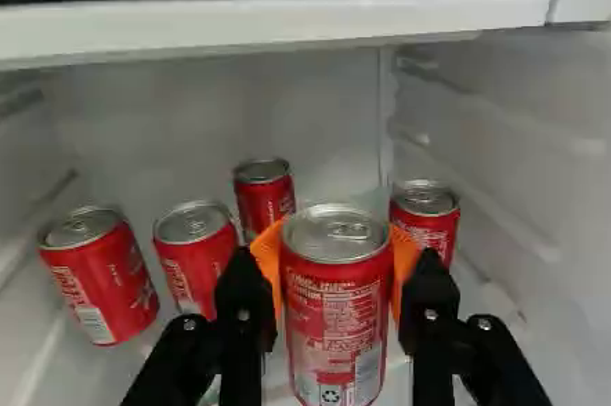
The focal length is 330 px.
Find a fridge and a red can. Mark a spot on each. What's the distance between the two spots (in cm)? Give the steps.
Fridge: pixel (516, 18), depth ≈ 16.3 cm
Red can: pixel (89, 250), depth ≈ 22.6 cm
Gap across the image ≈ 29.2 cm
Depth gap = 22.6 - 16.3 = 6.3 cm
Straight-line distance = sqrt(gap across the image^2 + depth gap^2) = sqrt(29.2^2 + 6.3^2) = 29.9 cm
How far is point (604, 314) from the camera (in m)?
0.214
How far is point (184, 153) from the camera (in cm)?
39.8
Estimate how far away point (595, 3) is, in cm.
17.1
